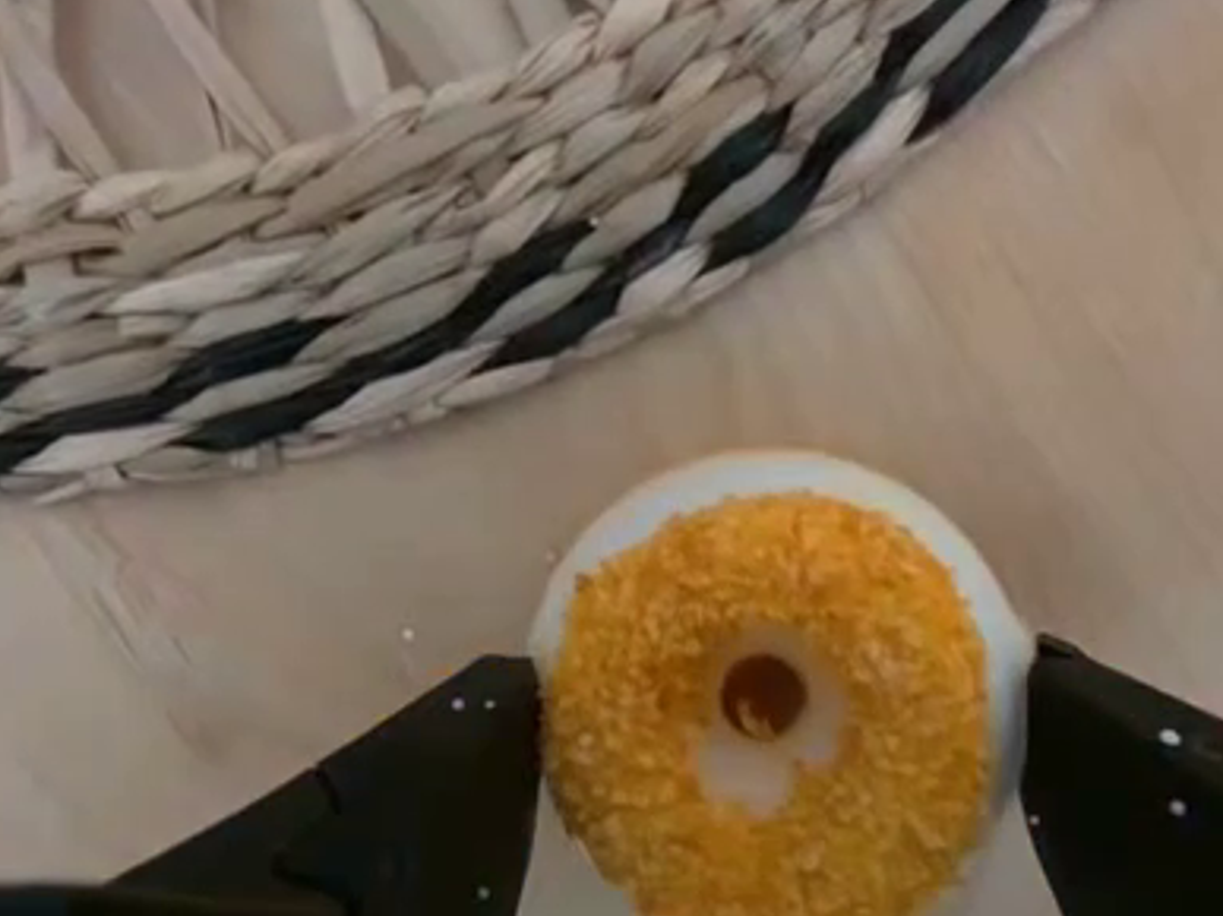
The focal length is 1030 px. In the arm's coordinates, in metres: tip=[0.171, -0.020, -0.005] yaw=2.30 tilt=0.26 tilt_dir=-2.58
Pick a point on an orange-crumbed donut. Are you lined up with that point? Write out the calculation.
Orange-crumbed donut: pixel (766, 718)
Spot straight below the gripper: (778, 679)
Error right in the image ≈ -0.003 m
Error up in the image ≈ -0.001 m
Image right, in the arm's axes = (cos(yaw), sin(yaw)) = (cos(2.30), sin(2.30)) = (-0.666, 0.746)
Image up, in the arm's axes = (-sin(yaw), cos(yaw)) = (-0.746, -0.666)
Move = error right × image right + error up × image up = -0.003 × (-0.666, 0.746) + (-0.001) × (-0.746, -0.666) = (0.003, -0.002) m
Goal = tip + move = (0.171, -0.020) + (0.003, -0.002) = (0.174, -0.022) m
Distance to move = √(0.003² + (-0.002)²) = 0.004 m
Lined up (within 0.02 m)? 0.004 < 0.02, so yes
